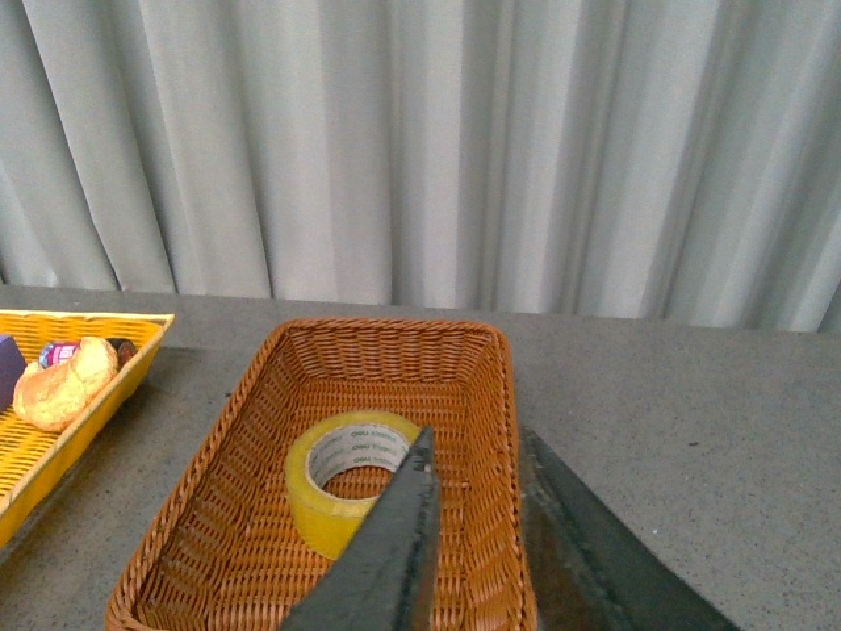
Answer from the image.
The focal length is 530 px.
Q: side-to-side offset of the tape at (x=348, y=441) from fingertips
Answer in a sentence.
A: In the left-right direction, the tape at (x=348, y=441) is displaced from the claw by 6.8 centimeters to the left.
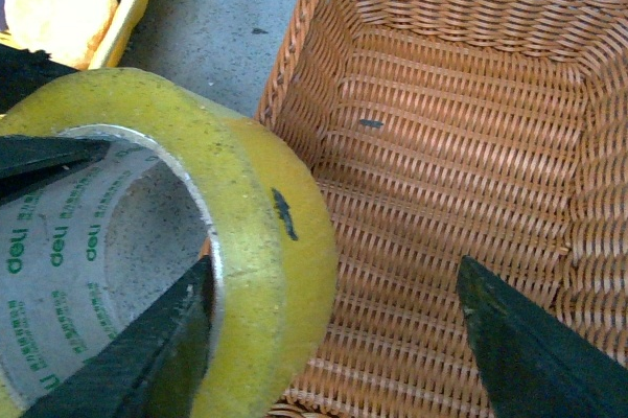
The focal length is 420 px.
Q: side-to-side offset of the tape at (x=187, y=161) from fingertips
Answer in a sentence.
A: In the left-right direction, the tape at (x=187, y=161) is displaced from the claw by 3.3 centimeters to the left.
